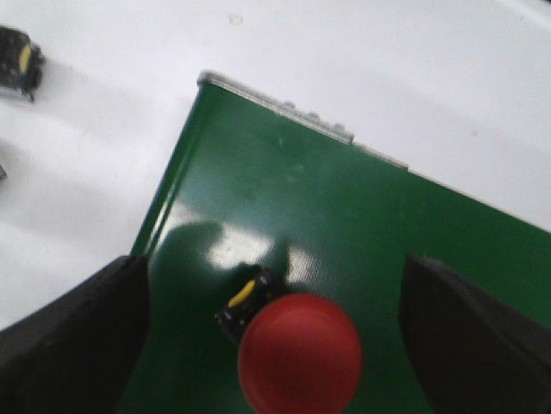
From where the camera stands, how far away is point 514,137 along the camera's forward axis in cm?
31.4

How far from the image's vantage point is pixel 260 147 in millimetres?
209

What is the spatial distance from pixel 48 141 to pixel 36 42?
0.061 m

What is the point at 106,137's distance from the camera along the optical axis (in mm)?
268

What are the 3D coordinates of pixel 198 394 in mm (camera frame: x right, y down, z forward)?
(-34, 82, 199)

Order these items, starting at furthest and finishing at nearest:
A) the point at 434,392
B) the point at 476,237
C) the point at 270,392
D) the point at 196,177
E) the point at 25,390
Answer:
the point at 476,237, the point at 196,177, the point at 270,392, the point at 434,392, the point at 25,390

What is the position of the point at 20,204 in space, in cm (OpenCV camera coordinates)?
(-14.8, -0.2, 25.8)

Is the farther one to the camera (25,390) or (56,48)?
(56,48)

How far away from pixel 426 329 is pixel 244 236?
11.6 cm

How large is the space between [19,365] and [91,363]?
20 millimetres

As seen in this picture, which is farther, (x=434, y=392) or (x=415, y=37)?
(x=415, y=37)

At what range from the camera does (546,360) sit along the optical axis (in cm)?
6.8

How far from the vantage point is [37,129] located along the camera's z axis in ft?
0.858

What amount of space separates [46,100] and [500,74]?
1.001 ft

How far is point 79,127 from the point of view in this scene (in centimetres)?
26.6

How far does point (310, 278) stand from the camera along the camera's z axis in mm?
210

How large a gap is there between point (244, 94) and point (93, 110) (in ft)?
0.367

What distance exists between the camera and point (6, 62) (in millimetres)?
224

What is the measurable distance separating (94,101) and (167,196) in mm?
106

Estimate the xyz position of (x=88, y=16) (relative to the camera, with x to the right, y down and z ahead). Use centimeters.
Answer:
(-11.6, -11.8, 27.0)

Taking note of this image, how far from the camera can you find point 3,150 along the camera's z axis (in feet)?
0.845

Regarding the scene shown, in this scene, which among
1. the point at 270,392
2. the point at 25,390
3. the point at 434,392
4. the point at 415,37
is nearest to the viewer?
the point at 25,390
